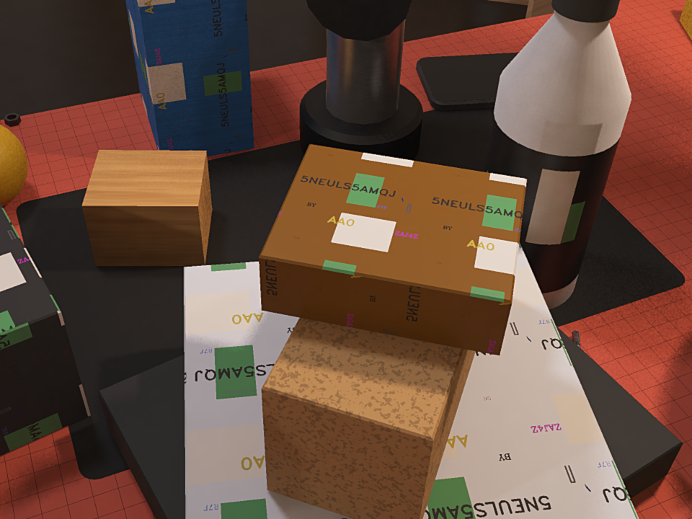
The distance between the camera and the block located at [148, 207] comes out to 18.8 inches.
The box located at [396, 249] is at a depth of 11.9 inches.
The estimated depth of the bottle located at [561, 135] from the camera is 16.1 inches.
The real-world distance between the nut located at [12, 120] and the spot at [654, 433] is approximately 18.5 inches.
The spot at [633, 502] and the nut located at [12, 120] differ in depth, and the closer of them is the spot at [633, 502].
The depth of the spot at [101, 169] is 19.7 inches.
